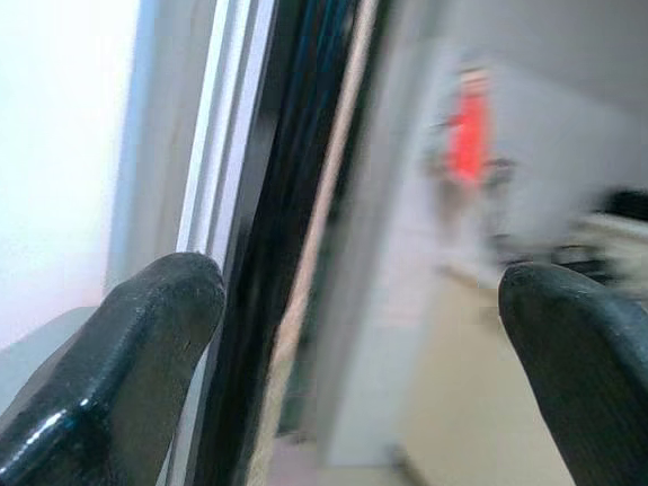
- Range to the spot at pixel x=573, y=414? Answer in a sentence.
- Looking through the camera, the spot at pixel x=573, y=414 is about 0.074 m away.
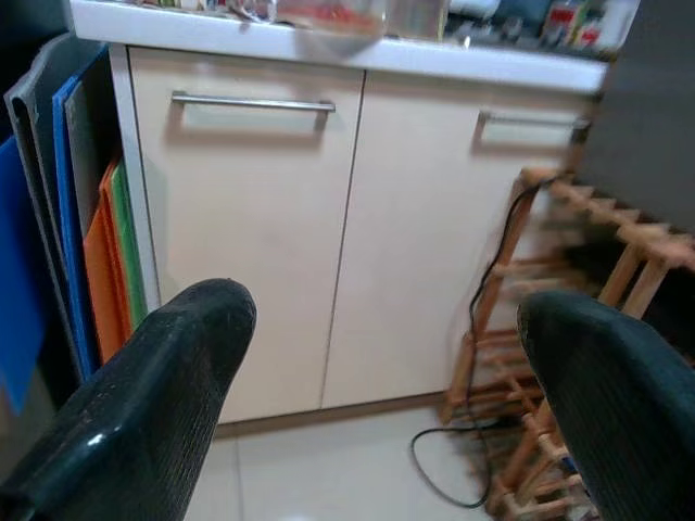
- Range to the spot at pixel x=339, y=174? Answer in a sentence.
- Looking through the camera, the spot at pixel x=339, y=174 is about 0.638 m away.
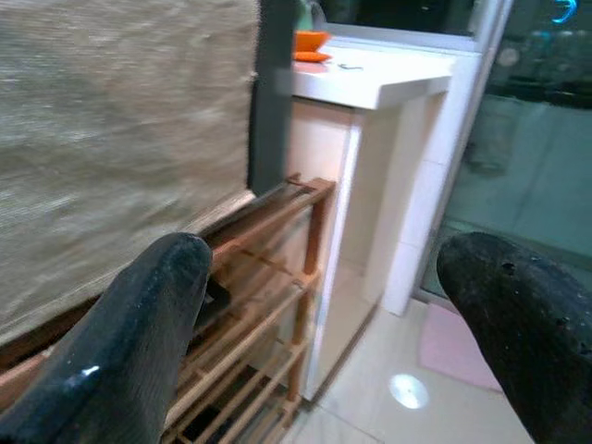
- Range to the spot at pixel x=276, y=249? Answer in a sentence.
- Looking through the camera, the spot at pixel x=276, y=249 is about 0.734 m away.
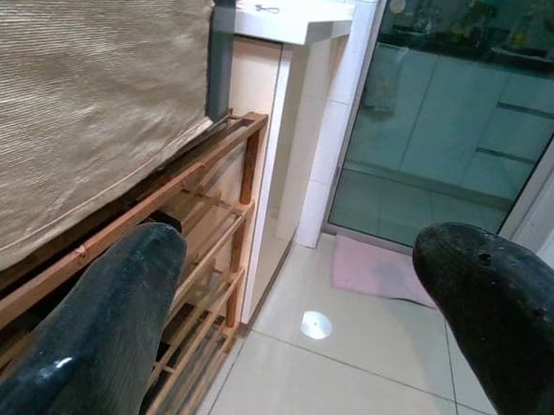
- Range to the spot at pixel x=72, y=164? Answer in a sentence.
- Looking through the camera, the spot at pixel x=72, y=164 is about 0.269 m away.
